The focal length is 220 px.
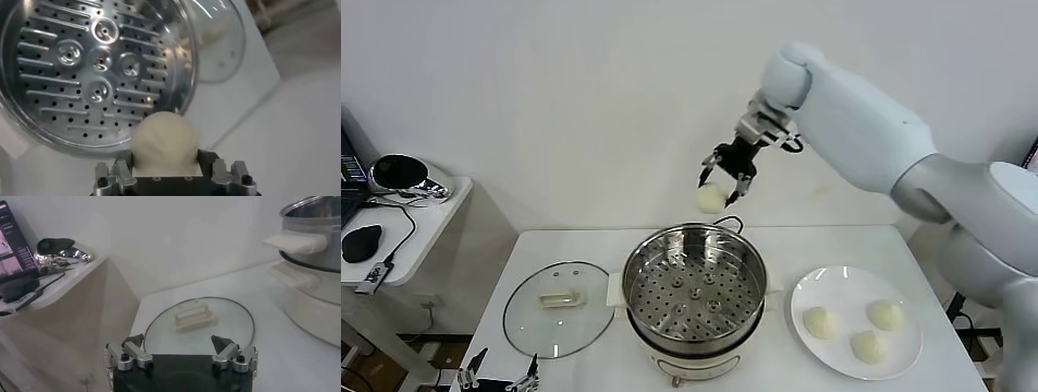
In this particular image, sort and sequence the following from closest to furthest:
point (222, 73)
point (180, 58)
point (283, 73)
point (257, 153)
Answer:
point (180, 58) → point (257, 153) → point (222, 73) → point (283, 73)

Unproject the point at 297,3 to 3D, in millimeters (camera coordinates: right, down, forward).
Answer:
(691, -515, 1245)

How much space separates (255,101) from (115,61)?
50.4cm

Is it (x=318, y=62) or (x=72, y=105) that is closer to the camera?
(x=72, y=105)

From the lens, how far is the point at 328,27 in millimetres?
1042

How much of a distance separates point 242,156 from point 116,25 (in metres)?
0.41

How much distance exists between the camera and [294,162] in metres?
0.43

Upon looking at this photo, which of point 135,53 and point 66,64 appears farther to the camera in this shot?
point 135,53

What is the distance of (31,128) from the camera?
254 mm

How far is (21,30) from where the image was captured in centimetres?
31.3

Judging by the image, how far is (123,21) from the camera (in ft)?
1.27

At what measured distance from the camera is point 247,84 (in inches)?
27.75

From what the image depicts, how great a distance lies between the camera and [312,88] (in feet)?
2.12

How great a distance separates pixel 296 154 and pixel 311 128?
0.288 ft

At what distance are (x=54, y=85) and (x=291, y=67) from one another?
835 millimetres

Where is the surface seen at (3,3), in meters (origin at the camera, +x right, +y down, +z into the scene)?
(-0.212, -0.120, 0.268)

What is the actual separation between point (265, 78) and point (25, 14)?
2.238 ft

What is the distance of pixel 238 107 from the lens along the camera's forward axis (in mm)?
681

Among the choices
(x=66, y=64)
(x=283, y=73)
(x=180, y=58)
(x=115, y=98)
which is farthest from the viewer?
(x=283, y=73)

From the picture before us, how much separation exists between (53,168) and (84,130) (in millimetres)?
170

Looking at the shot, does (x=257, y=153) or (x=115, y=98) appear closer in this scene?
(x=115, y=98)

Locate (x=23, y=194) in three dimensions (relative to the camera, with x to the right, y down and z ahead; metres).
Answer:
(-0.295, 0.193, 0.412)

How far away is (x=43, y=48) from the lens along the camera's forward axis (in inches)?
12.84
